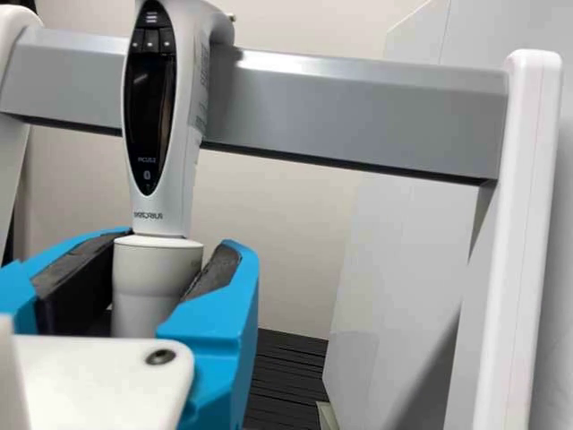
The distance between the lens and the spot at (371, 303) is 15.0 inches.
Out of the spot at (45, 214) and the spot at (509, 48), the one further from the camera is the spot at (45, 214).
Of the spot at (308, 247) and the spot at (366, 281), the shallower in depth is the spot at (366, 281).
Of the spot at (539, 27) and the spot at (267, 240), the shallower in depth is the spot at (539, 27).
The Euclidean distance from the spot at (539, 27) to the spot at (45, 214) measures 40.1 inches.
